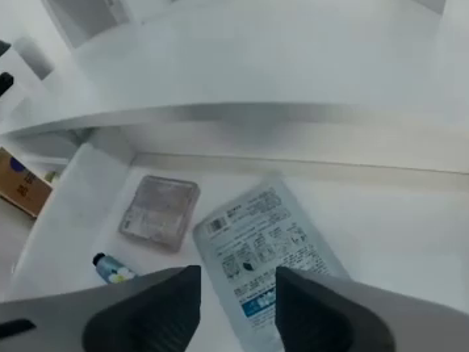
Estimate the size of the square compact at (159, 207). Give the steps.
True span ≈ 8.2 cm
Edges: (148, 243), (169, 179)
Span in pixels = sqrt((169 - 148)^2 + (243 - 179)^2) = 67 px
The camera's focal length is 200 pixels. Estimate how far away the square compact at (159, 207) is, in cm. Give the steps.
Depth = focal length * true span / span in pixels = 200 * 8.2 / 67 = 24.5 cm
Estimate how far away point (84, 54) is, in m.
0.388
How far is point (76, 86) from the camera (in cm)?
23.3
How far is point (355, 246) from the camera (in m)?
0.173
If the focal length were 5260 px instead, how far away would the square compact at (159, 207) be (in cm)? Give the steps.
Depth = focal length * true span / span in pixels = 5260 * 8.2 / 67 = 643.8 cm
